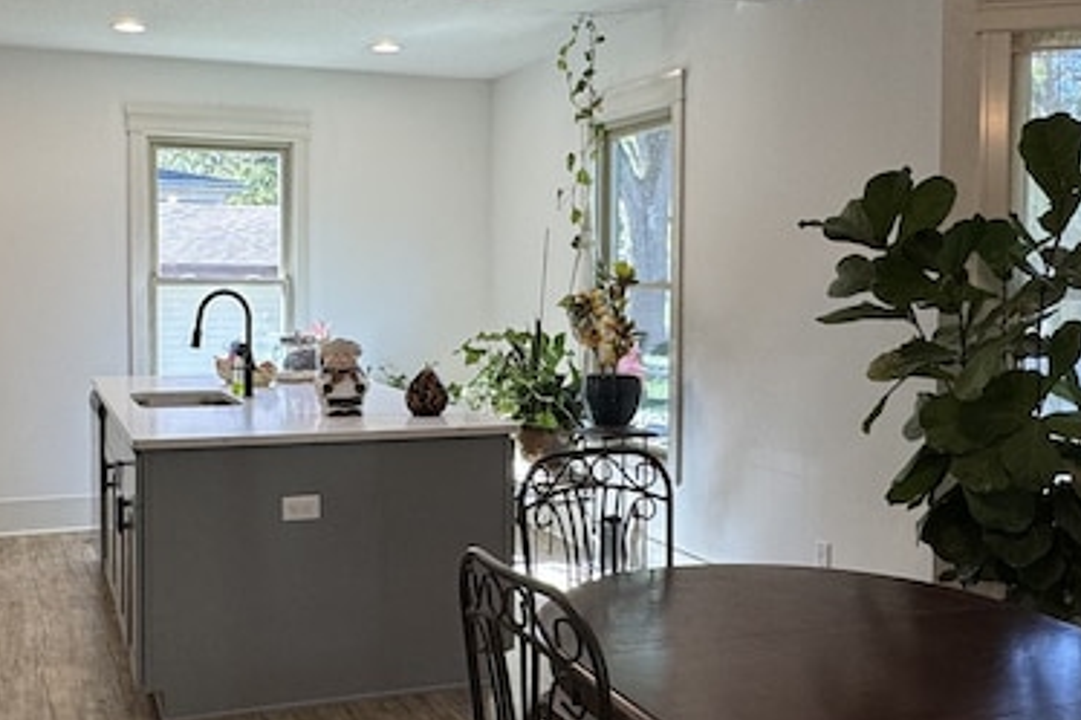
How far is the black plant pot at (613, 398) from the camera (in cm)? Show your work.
Opposite edges: (613, 371), (613, 431)
True size ≈ 25.8 cm
Size in pixels = 431 − 371 = 60 px
Focal length ≈ 1160 px
Depth = focal length × true size ÷ size in pixels = 1160 × 25.8 ÷ 60 = 498.8 cm
